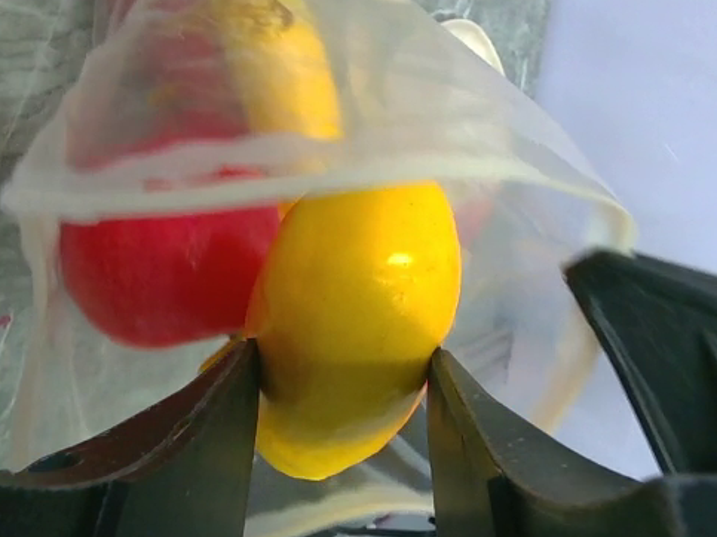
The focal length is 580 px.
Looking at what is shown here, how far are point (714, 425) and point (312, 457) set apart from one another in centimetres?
10.6

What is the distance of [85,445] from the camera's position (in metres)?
0.08

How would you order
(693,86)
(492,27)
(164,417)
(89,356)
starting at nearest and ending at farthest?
1. (164,417)
2. (89,356)
3. (492,27)
4. (693,86)

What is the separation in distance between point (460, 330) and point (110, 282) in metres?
0.50

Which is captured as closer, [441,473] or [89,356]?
[441,473]

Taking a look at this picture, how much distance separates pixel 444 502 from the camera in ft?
0.36

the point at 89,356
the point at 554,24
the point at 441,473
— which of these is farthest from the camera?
the point at 554,24

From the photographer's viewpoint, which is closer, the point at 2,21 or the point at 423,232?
the point at 423,232

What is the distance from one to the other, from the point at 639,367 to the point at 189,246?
0.13m

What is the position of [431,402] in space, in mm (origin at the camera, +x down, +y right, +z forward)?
(31, 17, 133)

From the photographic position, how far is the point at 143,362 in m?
0.32

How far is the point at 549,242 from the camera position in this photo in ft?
2.31

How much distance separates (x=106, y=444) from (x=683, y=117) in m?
0.66

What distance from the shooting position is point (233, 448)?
0.11m

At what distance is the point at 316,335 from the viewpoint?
0.13 m

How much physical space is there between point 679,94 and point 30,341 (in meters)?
0.62

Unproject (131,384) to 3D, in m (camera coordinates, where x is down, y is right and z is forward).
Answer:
(0.063, -0.123, 0.313)

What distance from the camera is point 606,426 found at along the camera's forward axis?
2.313 ft

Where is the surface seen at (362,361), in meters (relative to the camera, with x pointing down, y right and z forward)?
(0.021, 0.001, 0.133)

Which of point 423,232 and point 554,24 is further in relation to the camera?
point 554,24

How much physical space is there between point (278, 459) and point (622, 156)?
60.2 cm

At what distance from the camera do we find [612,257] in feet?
0.48

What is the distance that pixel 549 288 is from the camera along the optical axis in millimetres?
717
